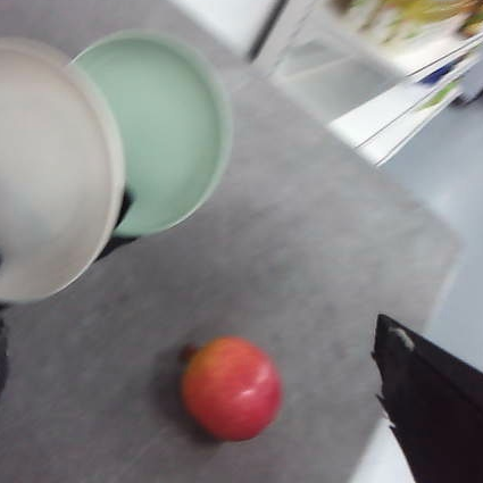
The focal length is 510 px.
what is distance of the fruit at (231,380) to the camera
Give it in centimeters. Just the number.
40.6

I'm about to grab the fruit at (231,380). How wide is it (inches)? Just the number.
3.0

